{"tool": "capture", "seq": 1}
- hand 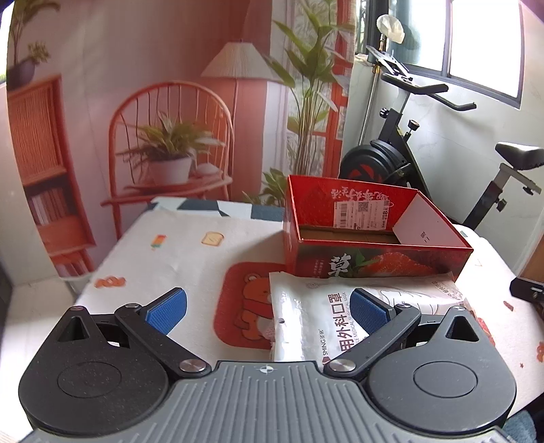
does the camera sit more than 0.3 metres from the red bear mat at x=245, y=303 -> Yes.
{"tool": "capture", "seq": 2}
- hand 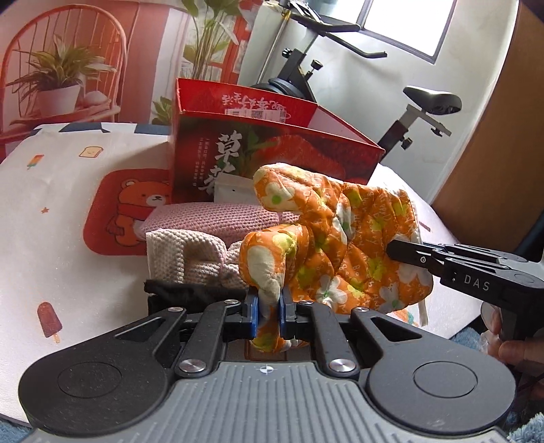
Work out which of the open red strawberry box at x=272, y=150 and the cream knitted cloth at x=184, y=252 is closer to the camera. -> cream knitted cloth
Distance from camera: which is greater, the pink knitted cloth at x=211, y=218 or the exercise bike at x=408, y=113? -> exercise bike
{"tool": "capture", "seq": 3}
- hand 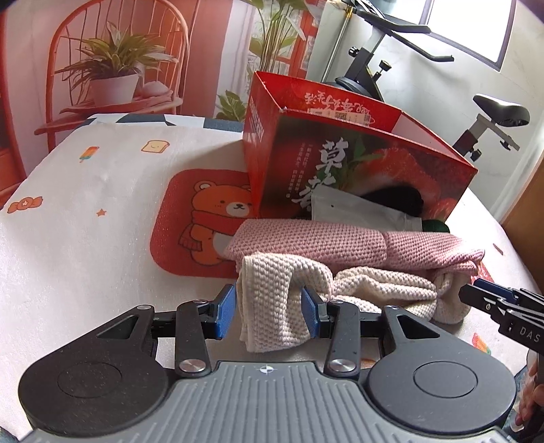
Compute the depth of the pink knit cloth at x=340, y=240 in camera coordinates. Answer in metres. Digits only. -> 0.216
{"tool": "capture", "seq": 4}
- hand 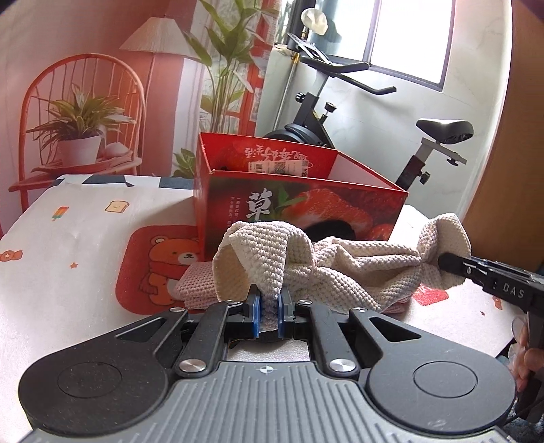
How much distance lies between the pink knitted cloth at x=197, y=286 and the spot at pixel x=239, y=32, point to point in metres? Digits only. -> 0.925
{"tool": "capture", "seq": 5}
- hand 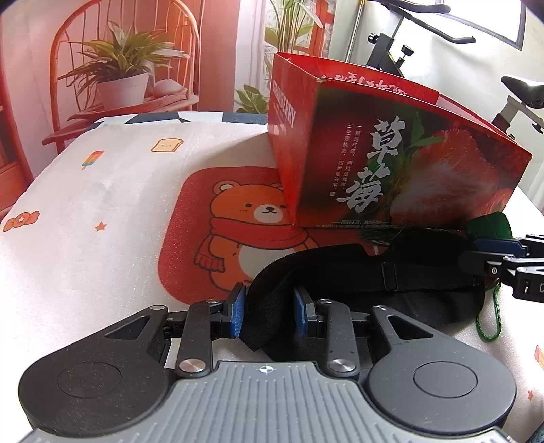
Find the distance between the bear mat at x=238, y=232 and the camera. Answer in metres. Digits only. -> 0.219
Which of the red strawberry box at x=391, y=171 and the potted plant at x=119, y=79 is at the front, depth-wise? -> red strawberry box
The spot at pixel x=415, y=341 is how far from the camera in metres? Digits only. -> 0.064
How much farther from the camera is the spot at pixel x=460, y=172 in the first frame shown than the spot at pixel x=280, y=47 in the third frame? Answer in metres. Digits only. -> 0.260
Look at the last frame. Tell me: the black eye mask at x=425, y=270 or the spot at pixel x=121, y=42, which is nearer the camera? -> black eye mask at x=425, y=270
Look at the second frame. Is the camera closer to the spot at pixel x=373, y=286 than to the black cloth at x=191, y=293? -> No.
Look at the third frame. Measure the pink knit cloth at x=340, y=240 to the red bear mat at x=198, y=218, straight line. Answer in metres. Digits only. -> 0.153
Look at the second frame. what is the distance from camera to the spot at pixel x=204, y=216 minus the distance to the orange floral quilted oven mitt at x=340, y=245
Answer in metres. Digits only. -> 0.055
